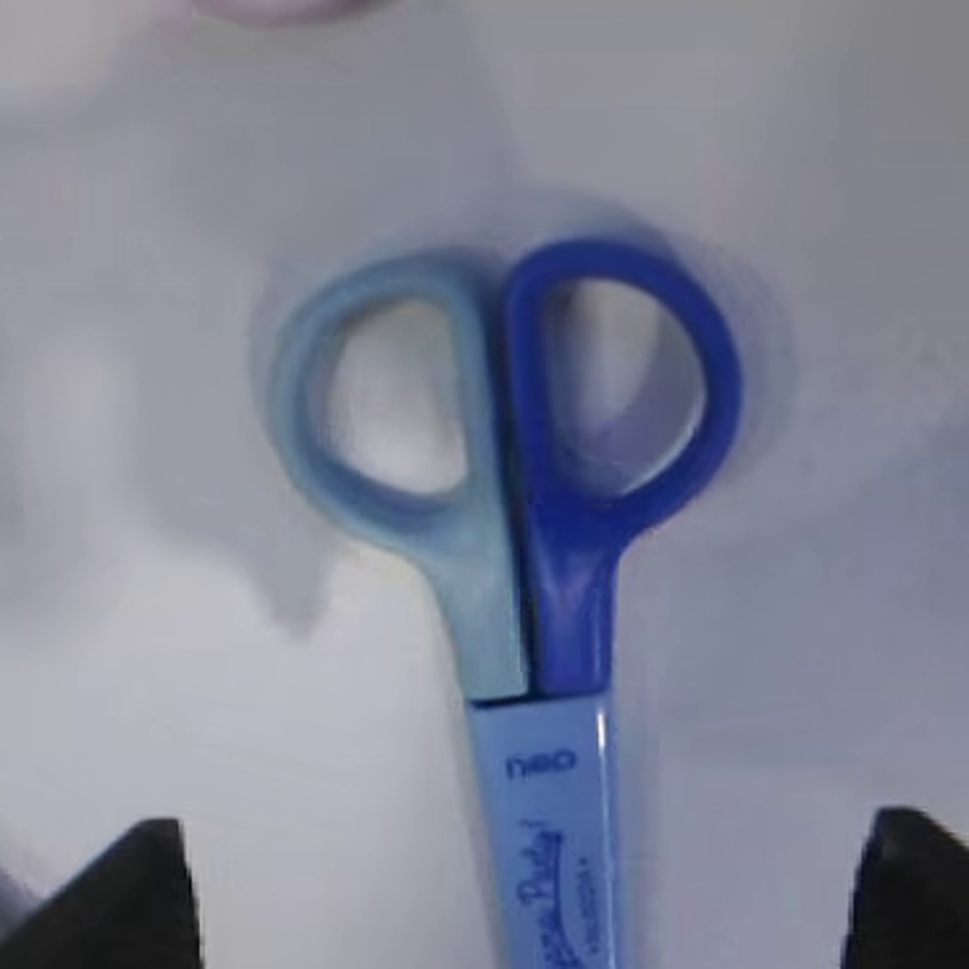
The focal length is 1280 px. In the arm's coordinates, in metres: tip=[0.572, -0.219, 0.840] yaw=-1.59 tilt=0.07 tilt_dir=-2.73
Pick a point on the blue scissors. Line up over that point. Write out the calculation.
Blue scissors: pixel (529, 660)
Where the gripper would land: (506, 647)
Gap right in the picture ≈ 0.003 m
Gap up in the picture ≈ -0.002 m
Picture right, in the arm's axes = (cos(yaw), sin(yaw)) = (cos(-1.59), sin(-1.59)) = (-0.019, -1.000)
Picture up, in the arm's axes = (-sin(yaw), cos(yaw)) = (1.000, -0.019)
Move = gap right × picture right + gap up × picture up = 0.003 × (-0.019, -1.000) + (-0.002) × (1.000, -0.019) = (-0.002, -0.003) m
Goal = tip + move = (0.572, -0.219) + (-0.002, -0.003) = (0.570, -0.222) m
Length of the move = √((-0.002)² + (-0.003)²) = 0.004 m
Already lined up (within 0.02 m)? 0.004 < 0.02, so yes
